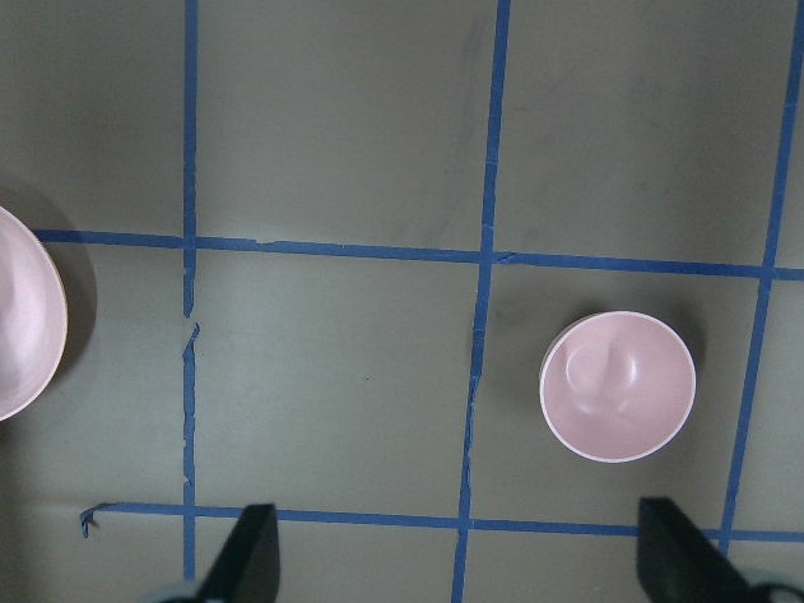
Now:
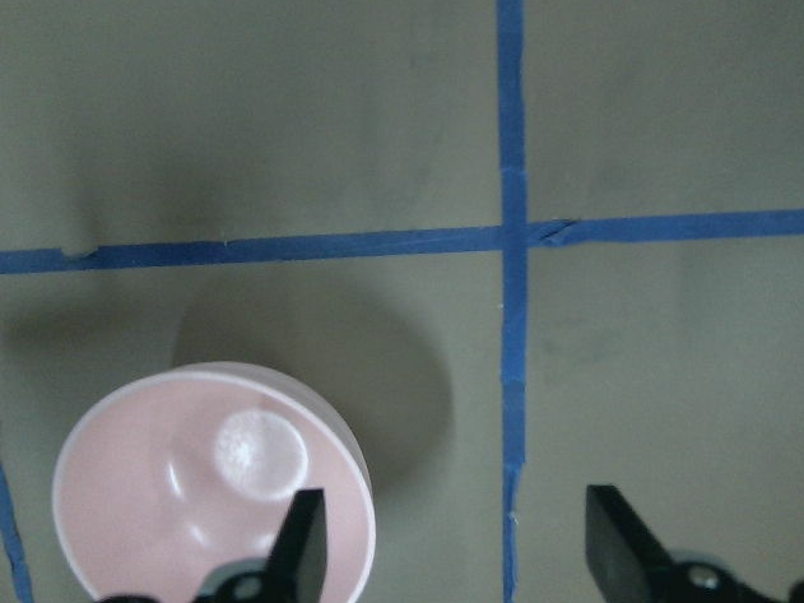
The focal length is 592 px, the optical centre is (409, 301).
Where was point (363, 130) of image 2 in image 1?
[419, 199]
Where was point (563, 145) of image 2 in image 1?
[512, 217]
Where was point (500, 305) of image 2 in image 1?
[475, 290]
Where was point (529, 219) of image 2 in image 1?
[493, 250]
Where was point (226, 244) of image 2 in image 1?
[343, 246]
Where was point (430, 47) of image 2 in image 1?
[455, 165]
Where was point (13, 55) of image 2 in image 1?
[250, 142]
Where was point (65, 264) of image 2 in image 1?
[256, 248]
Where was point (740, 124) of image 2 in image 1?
[592, 216]
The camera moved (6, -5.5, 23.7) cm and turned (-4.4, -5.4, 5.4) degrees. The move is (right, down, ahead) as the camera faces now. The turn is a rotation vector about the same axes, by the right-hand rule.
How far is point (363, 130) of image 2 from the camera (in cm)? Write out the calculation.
Match in image 1: (419, 199)
Lens distortion: small
Without the rotation = (419, 199) rotated by (4.4, 5.4, -5.4) degrees = (464, 148)
Disparity in x = 464 − 363 = 101 px
Pixels from centre = 464 − 409 = 55 px
Depth = (focal length × move right − pixels from centre × move ahead) ÷ disparity = (592 × 6 − 55 × 23.7) ÷ 101 = (3552 − 1303.5) ÷ 101 = 2248.5 ÷ 101 = 22.3 cm
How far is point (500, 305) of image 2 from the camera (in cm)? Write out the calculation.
Match in image 1: (475, 290)
Lens distortion: small
Without the rotation = (475, 290) rotated by (4.4, 5.4, -5.4) degrees = (529, 235)
Disparity in y = 235 − 305 = -70 px
Pixels from centre = 235 − 301 = -66 px
Depth = (focal length × move down − pixels from centre × move ahead) ÷ disparity = (592 × (-5.5) − (-66) × 23.7) ÷ (-70) = (-3256 − (-1564.2)) ÷ (-70) = -1691.8 ÷ (-70) = 24.2 cm
